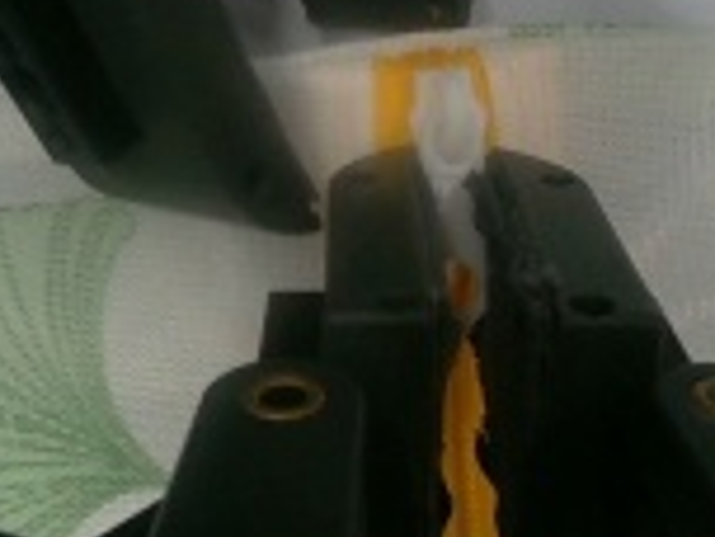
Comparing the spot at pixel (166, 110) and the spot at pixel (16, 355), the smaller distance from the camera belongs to the spot at pixel (166, 110).
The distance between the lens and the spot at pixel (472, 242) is 10 centimetres.
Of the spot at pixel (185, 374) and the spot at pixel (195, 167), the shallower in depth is the spot at pixel (195, 167).
